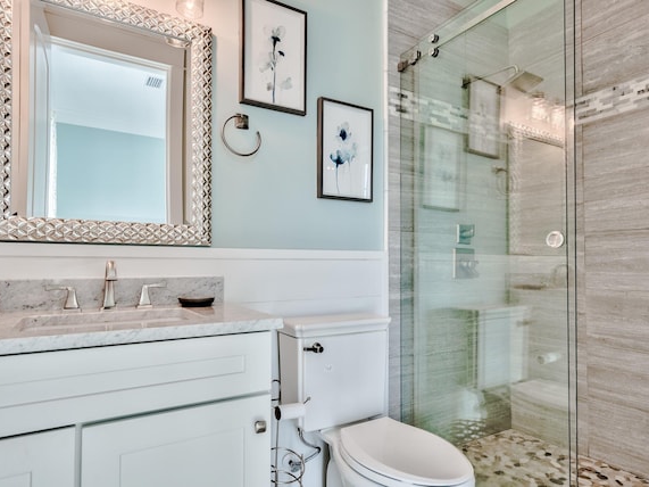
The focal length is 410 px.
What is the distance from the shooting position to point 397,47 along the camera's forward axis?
2.07 meters

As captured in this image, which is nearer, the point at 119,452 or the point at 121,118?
the point at 119,452

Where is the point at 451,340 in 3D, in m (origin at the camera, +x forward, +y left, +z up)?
(1.85, -0.57, -0.44)

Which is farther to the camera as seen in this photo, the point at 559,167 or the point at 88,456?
the point at 559,167

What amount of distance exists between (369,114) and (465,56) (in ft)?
1.58

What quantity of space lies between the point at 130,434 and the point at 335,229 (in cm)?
118

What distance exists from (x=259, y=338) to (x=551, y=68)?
137cm

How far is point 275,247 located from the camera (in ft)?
5.54

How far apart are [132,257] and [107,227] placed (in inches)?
5.0

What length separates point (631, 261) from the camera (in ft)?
6.67

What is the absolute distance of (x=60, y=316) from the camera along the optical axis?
3.85 feet

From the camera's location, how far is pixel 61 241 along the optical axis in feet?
4.24

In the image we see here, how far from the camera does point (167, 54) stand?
149cm

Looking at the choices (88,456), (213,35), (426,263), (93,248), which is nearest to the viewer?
(88,456)

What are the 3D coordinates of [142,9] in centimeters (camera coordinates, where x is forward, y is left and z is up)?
(145, 64, 82)

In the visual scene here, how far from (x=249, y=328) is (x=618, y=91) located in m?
2.20

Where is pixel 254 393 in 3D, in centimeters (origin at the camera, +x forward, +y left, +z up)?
(108, 18, -39)

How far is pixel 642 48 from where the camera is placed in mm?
1989

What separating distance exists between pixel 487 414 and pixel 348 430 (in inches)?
25.9

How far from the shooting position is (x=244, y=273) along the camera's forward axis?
1591 millimetres

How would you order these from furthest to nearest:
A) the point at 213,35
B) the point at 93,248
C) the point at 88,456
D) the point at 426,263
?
the point at 426,263
the point at 213,35
the point at 93,248
the point at 88,456

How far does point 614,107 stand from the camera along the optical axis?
2.11m
